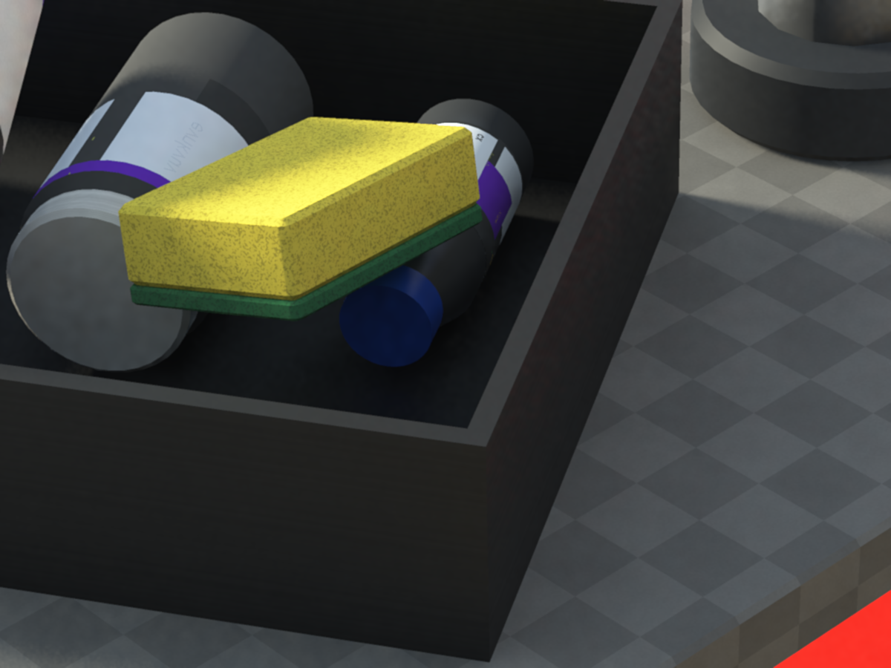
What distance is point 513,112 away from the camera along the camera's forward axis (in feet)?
3.88

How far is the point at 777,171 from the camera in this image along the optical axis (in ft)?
3.94

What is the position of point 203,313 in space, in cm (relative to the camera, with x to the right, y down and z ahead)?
(-7.6, -0.6, 109.6)

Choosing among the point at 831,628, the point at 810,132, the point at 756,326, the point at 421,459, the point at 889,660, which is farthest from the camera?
the point at 889,660

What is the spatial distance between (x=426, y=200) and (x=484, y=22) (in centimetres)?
13.2

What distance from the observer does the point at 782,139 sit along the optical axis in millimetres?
1203

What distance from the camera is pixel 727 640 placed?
3.268 ft

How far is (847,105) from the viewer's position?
3.898 feet

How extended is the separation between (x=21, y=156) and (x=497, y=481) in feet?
1.04

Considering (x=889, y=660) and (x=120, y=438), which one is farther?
(x=889, y=660)

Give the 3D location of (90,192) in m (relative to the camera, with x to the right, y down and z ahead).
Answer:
(-0.109, -0.044, 1.072)

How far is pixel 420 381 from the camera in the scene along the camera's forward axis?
1094mm

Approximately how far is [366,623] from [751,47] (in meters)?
0.31

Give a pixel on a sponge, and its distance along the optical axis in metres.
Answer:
(301, 217), 1.001 metres

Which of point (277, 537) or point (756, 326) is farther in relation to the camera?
point (756, 326)

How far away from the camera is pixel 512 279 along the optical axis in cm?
114.2

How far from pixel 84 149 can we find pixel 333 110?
131mm

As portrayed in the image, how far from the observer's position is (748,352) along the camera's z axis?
1109mm
